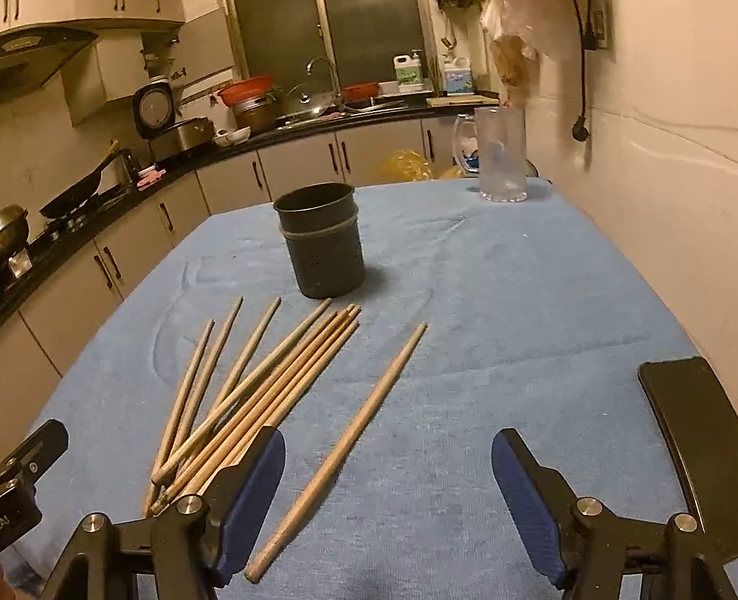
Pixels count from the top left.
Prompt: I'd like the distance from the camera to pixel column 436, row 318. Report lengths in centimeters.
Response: The depth is 31.4 cm.

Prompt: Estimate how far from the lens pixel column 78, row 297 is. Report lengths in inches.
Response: Around 34.3 in.

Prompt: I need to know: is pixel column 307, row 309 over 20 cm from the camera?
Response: yes

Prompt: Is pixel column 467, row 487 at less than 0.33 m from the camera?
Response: yes

